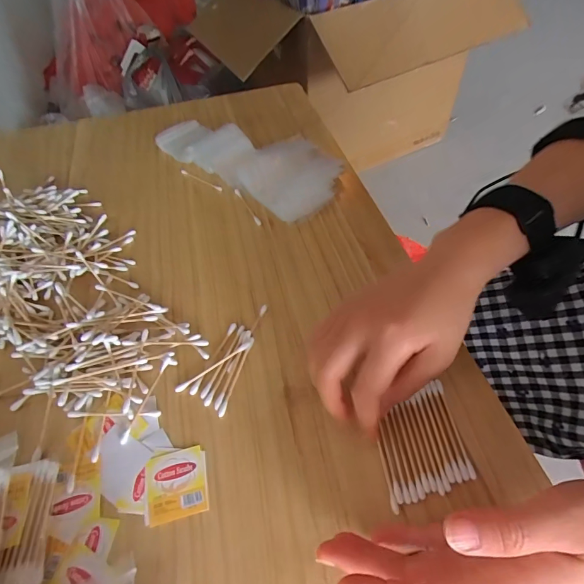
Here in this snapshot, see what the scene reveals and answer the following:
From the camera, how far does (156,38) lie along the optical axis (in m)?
1.34

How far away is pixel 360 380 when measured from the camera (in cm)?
23.9

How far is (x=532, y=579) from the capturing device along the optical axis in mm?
161

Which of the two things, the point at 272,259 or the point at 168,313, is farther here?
the point at 272,259

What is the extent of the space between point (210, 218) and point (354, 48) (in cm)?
85.4

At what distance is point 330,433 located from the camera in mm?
274

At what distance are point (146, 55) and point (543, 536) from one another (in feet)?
5.11

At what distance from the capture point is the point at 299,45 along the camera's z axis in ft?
3.40

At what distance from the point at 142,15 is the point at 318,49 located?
1291mm

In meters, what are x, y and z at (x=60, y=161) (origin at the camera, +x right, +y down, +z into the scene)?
(-0.387, -0.219, 0.623)

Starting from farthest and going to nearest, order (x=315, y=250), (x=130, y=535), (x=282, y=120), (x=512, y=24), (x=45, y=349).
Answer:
(x=512, y=24) → (x=282, y=120) → (x=315, y=250) → (x=45, y=349) → (x=130, y=535)

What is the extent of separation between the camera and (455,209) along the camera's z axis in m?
1.39

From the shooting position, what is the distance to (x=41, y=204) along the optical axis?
1.375 feet

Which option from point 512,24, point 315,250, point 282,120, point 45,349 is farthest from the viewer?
point 512,24

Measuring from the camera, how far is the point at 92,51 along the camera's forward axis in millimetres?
1415

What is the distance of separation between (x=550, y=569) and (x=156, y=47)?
64.17 inches

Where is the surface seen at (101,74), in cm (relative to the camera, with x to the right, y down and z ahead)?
(-77.0, -88.2, 150.6)

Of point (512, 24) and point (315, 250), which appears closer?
point (315, 250)

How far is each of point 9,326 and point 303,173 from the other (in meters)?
0.34

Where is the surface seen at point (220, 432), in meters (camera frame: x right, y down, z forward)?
(-0.053, 0.105, 0.278)

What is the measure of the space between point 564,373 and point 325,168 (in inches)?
13.11

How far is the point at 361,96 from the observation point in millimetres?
1150
